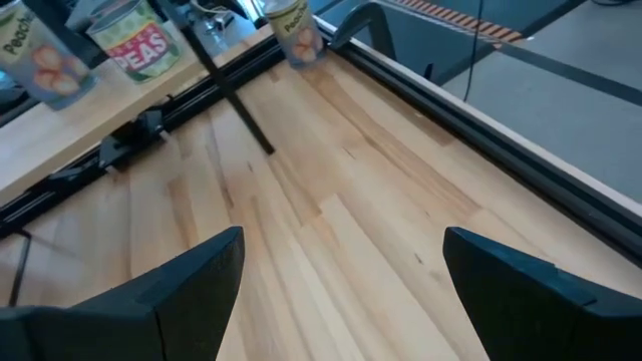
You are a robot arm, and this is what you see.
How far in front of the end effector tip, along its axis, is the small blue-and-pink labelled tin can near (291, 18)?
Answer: To be level with the small blue-and-pink labelled tin can near (291, 18), the gripper must still advance 42.9cm.
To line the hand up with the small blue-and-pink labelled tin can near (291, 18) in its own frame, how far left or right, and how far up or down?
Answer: Aligning the claw with the small blue-and-pink labelled tin can near (291, 18) in gripper coordinates takes 5.1cm left and 11.4cm up.
